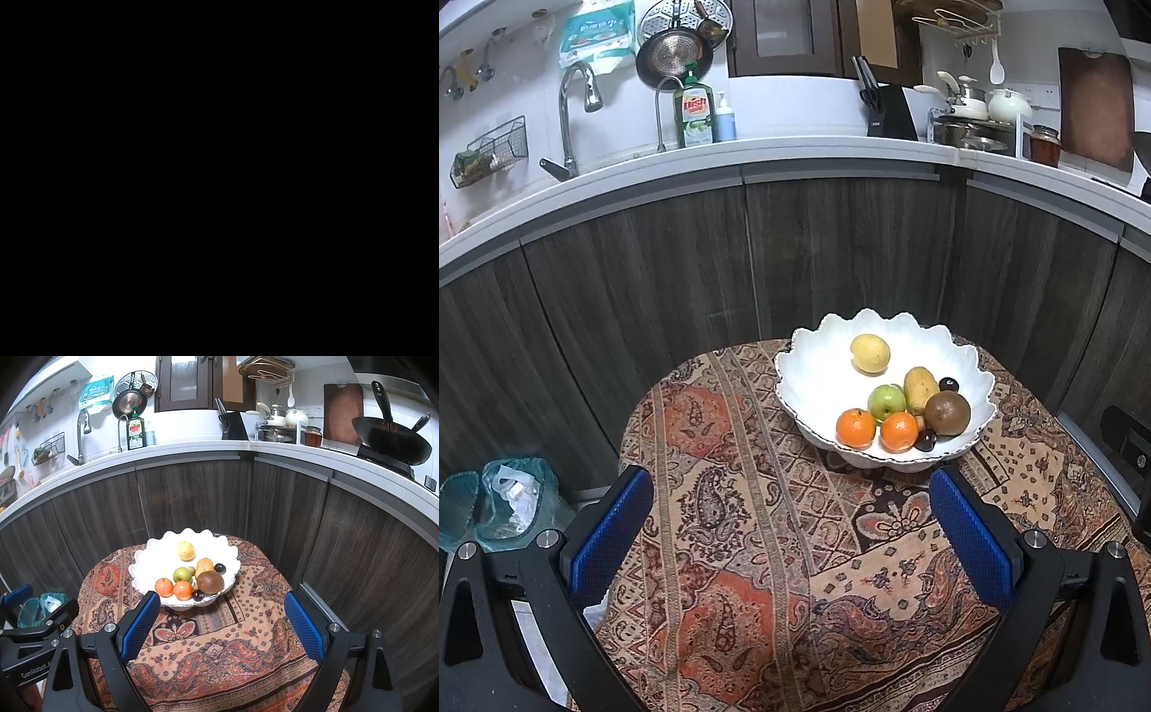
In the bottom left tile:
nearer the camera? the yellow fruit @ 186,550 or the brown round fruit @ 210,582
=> the brown round fruit
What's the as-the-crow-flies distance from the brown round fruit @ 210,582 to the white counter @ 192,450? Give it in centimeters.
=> 44.0 centimeters
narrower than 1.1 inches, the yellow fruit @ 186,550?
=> no
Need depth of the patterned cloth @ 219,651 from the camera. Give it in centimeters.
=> 27.9 centimeters
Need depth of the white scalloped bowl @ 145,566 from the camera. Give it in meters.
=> 0.428 meters
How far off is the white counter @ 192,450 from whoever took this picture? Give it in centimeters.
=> 51.3 centimeters
